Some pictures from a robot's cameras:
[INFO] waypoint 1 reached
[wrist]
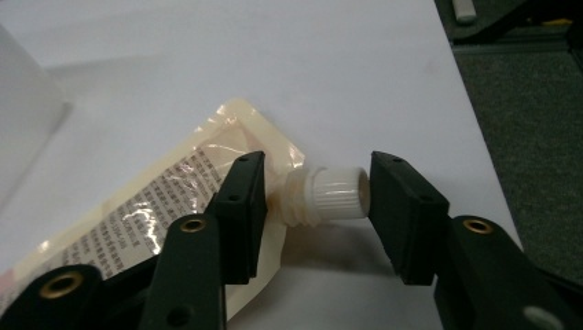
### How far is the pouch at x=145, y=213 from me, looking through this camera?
13.5cm.

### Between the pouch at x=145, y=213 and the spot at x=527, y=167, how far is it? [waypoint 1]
99.4cm.

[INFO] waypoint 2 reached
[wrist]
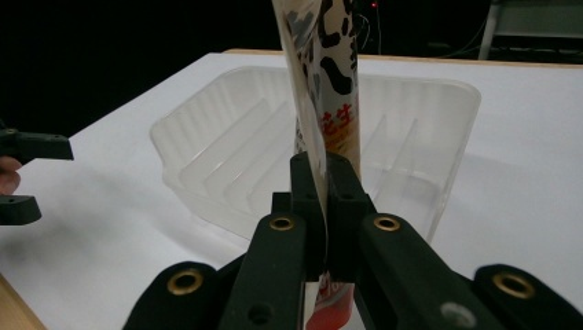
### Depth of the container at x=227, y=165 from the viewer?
25.5cm.

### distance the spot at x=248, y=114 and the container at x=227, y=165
6.7cm.

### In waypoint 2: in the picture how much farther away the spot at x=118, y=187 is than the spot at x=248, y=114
5.2cm.

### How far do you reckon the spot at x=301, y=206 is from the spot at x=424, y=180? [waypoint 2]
21.9cm.

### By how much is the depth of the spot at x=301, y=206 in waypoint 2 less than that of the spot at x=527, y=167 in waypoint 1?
74.0cm.

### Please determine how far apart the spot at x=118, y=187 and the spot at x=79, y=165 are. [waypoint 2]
10.8cm.

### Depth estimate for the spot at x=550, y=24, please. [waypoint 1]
104.3cm.

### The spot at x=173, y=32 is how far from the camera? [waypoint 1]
25.0cm.

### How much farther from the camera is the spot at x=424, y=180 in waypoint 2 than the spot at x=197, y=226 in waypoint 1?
19.6cm.

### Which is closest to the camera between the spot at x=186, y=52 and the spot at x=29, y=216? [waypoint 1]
The spot at x=29, y=216.

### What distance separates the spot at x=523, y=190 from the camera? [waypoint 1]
78.9cm.

